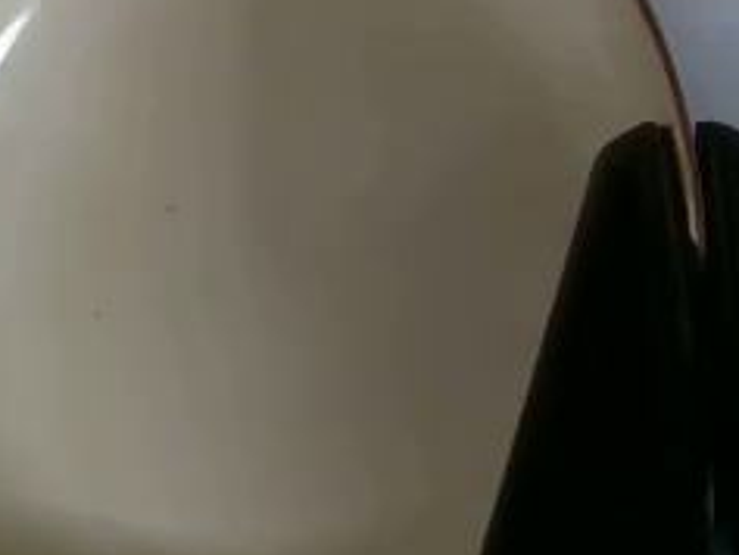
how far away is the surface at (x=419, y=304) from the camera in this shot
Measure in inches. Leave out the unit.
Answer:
7.0
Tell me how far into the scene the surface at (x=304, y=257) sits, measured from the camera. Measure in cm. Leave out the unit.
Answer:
18.8
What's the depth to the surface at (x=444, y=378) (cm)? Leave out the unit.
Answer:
17.7
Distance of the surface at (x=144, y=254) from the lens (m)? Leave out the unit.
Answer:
0.196
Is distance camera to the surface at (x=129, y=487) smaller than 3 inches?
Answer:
no
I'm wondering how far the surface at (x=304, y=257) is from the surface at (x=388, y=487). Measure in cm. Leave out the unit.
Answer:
4.3
